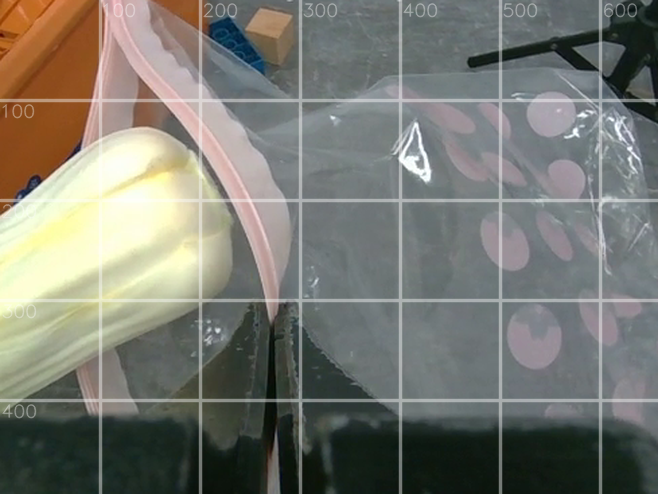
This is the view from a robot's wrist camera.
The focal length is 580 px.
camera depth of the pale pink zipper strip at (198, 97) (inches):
5.8
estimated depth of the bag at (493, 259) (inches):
14.8
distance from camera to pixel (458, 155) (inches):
16.0
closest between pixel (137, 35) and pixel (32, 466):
pixel (32, 466)
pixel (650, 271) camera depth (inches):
15.0
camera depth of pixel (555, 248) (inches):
15.1
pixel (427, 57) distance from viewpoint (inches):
18.9
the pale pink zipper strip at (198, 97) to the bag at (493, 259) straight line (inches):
10.7
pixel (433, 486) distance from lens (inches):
1.3
